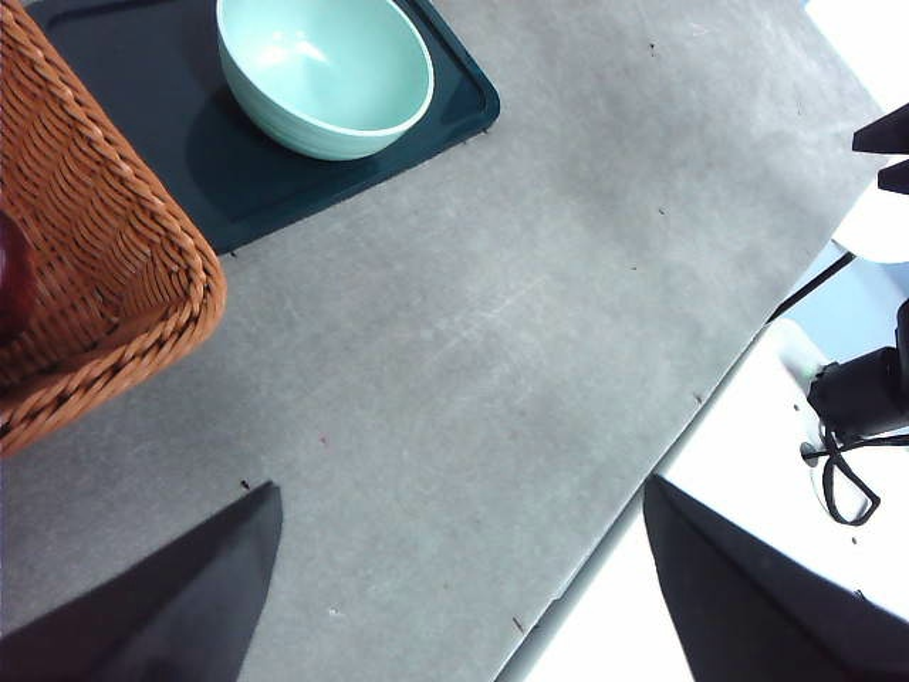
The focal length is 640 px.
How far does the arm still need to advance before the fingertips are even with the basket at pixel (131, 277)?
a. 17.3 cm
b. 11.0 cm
a
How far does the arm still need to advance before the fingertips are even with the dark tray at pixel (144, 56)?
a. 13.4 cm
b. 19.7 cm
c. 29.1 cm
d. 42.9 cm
c
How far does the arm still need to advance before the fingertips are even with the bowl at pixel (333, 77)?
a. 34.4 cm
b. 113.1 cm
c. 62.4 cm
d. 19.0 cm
a
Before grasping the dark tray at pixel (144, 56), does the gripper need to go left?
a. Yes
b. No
a
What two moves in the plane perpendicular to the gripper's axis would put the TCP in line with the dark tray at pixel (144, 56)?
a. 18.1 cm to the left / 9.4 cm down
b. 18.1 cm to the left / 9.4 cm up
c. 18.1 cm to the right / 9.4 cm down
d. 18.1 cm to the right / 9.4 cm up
b
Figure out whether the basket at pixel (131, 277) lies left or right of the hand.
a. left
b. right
a
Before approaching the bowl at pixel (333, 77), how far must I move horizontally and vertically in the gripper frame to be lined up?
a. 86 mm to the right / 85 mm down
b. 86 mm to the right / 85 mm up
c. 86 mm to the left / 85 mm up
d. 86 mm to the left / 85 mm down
c
